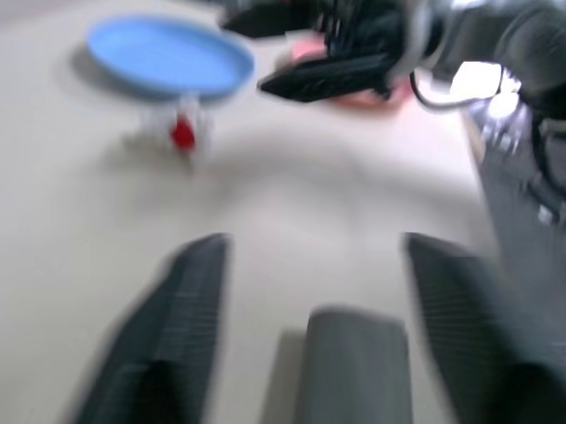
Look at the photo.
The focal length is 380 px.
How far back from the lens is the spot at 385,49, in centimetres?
23.9 cm.
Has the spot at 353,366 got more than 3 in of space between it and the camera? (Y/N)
Y.
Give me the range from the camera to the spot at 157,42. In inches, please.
18.8 in.
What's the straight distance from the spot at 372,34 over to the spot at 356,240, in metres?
0.150 m.
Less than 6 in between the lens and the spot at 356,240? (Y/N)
N.
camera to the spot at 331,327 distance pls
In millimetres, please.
206 mm.
